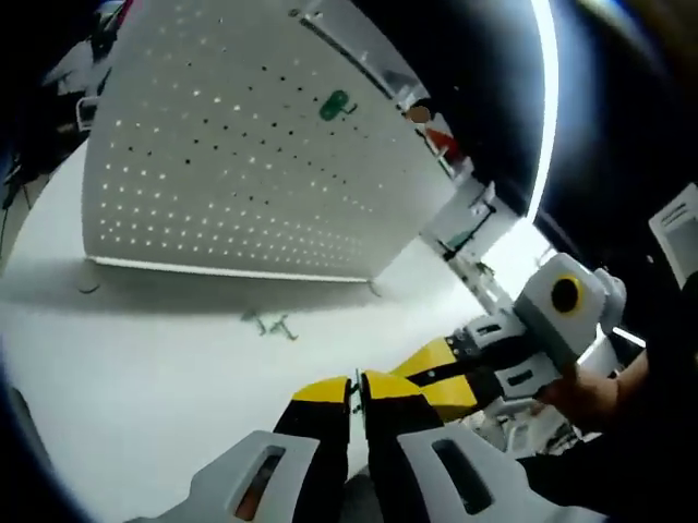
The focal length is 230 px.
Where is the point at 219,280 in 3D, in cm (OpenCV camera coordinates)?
(-22.2, 2.4, 34.2)

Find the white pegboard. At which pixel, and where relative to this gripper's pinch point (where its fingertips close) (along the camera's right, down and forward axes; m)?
(219,163), offset (-0.154, -0.171, 0.097)

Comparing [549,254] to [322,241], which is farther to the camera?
[549,254]

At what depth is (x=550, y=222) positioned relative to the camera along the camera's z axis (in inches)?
144.91

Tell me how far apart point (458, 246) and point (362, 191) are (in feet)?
6.901

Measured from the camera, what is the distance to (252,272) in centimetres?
40.8

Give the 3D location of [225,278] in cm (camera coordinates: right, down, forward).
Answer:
(-21.7, 2.0, 35.4)

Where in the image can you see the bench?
[131,360]

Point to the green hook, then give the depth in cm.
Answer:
[334,106], 23.9 cm

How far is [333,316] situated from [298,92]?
0.407m

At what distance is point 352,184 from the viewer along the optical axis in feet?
1.206

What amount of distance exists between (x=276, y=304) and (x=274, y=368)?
0.420 feet

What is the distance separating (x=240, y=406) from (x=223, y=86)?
0.361 m

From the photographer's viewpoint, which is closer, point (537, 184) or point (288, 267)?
point (288, 267)

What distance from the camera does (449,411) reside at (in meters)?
0.098

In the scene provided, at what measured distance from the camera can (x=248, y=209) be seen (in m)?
0.296

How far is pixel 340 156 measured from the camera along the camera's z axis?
31.0cm

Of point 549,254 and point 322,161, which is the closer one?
point 322,161

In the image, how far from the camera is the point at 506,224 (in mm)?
4689

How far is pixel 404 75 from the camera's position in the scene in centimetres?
225.5
